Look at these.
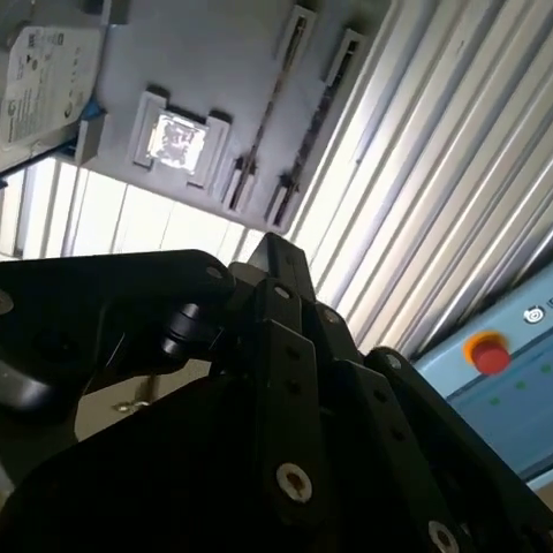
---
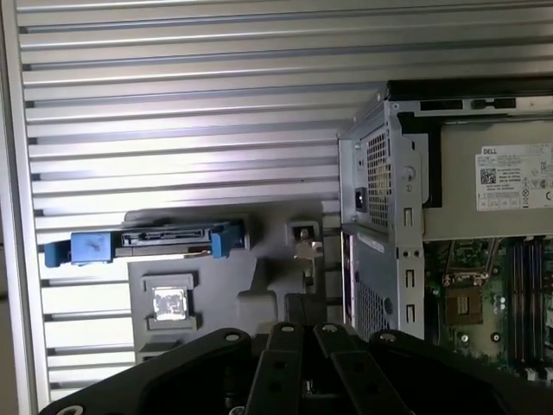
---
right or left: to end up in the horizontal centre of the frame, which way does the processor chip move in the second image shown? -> right
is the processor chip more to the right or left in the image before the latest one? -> left
